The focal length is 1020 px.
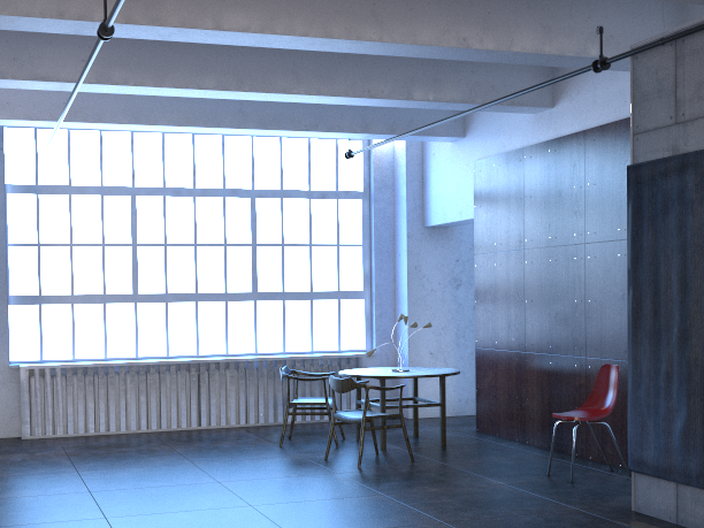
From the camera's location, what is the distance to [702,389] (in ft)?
21.9

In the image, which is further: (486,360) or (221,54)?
(486,360)

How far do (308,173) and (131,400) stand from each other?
3730mm

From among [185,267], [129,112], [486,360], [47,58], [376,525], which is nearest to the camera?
[376,525]

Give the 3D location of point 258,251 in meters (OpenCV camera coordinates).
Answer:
(-1.21, -0.16, 13.11)

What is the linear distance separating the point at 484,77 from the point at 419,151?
3.26 metres

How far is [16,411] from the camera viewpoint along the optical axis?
39.0 feet

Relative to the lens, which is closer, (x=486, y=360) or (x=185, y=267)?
(x=486, y=360)

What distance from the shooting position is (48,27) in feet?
23.0

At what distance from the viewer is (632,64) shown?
24.6ft

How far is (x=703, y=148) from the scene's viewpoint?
6.76 m

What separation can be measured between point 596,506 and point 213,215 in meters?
6.90

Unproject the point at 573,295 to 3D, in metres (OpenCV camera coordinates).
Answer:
(2.16, 0.31, 10.01)

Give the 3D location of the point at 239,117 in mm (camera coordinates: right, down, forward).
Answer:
(-1240, -1601, 11320)

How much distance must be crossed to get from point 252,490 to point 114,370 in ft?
14.8

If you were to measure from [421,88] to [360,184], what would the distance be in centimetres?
379

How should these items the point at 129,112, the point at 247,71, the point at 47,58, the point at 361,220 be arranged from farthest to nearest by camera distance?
the point at 361,220 > the point at 129,112 > the point at 247,71 > the point at 47,58

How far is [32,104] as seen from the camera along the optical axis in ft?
34.6

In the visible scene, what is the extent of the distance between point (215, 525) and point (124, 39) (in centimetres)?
436

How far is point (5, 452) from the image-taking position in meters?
10.6

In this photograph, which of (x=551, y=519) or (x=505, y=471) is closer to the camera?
(x=551, y=519)

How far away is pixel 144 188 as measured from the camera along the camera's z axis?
12621 mm

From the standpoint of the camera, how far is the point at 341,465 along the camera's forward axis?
956 cm
